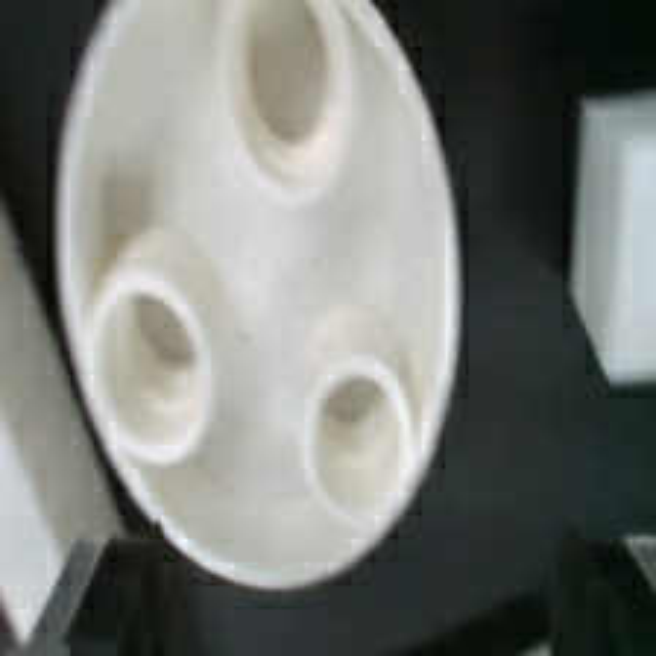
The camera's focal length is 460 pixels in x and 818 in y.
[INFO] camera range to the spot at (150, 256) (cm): 12.2
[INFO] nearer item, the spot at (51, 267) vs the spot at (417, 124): spot at (417, 124)
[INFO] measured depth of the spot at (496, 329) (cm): 16.2
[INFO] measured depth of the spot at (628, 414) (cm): 17.5
